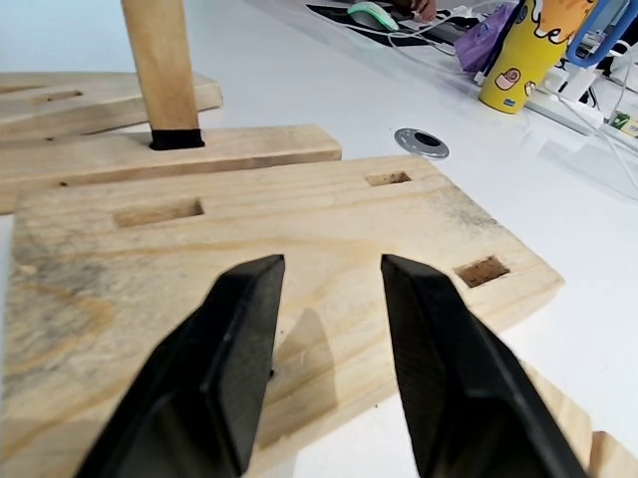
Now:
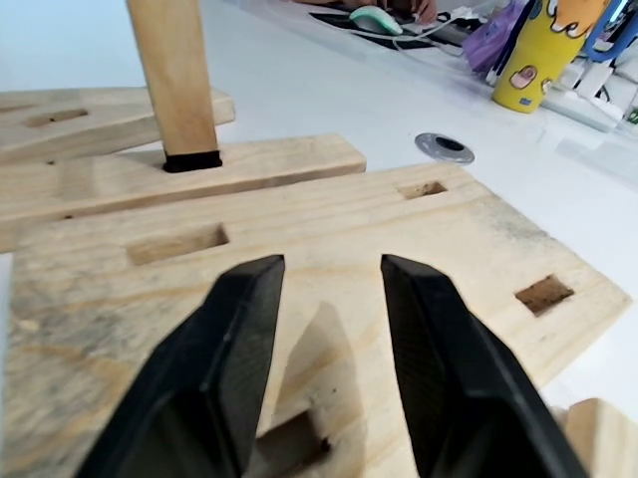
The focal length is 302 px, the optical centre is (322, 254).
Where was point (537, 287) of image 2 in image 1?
[480, 266]
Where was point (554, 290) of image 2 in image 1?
[494, 269]
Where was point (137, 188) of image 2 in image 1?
[125, 163]
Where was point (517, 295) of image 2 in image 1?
[458, 271]
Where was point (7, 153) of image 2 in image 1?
[9, 128]
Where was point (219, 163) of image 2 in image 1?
[201, 144]
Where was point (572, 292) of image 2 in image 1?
[508, 271]
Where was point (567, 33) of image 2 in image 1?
[550, 38]
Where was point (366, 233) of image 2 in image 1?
[329, 213]
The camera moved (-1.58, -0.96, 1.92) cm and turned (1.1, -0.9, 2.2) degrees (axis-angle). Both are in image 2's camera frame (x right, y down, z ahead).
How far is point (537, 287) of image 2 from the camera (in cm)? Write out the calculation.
Same point in image 1: (480, 266)
Lens distortion: small
Without the rotation = (480, 266) rotated by (-1.1, 0.9, -2.2) degrees = (487, 266)
Shift in x = 487 - 537 = -50 px
Pixels from centre = 487 - 322 = 165 px
Depth = (focal length × move right - pixels from centre × move ahead) / shift = (302 × (-1.58) - 165 × 1.92) / (-50) = (-477.16 - 316.8) / (-50) = -793.96 / (-50) = 15.9 cm
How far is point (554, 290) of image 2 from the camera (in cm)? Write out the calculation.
Same point in image 1: (494, 269)
Lens distortion: small
Without the rotation = (494, 269) rotated by (-1.1, 0.9, -2.2) degrees = (501, 268)
Shift in x = 501 - 554 = -53 px
Pixels from centre = 501 - 322 = 179 px
Depth = (focal length × move right - pixels from centre × move ahead) / shift = (302 × (-1.58) - 179 × 1.92) / (-53) = (-477.16 - 343.68) / (-53) = -820.84 / (-53) = 15.5 cm
